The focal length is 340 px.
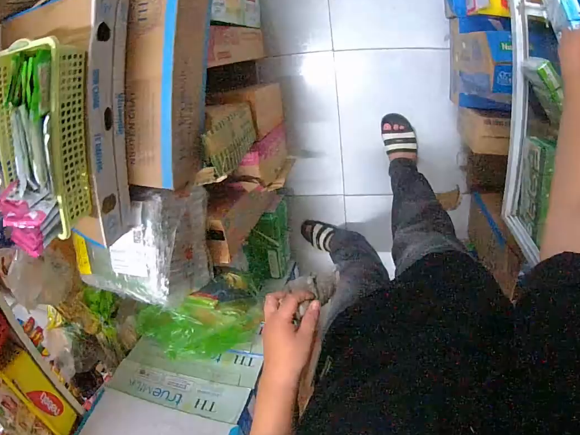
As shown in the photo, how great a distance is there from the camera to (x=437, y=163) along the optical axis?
1.074m

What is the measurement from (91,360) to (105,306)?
39.3cm

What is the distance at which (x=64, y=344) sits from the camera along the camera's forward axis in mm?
951

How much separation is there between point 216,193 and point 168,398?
0.548 m

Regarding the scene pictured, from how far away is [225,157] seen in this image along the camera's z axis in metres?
0.696

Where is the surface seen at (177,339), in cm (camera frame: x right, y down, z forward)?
(-25.8, 27.6, 71.1)

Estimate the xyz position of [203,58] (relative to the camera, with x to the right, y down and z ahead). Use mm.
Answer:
(-169, -301, 590)

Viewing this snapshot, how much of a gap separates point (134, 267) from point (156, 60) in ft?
1.316

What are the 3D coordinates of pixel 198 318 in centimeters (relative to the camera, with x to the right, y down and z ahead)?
(-21.0, 23.0, 73.8)

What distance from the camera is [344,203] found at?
1.232 meters

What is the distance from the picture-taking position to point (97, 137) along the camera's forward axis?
1.567ft

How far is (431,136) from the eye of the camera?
3.411ft

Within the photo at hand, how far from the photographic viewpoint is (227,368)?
85.6cm

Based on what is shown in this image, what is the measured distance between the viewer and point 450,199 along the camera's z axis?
111.9 centimetres

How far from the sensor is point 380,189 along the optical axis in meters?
1.121
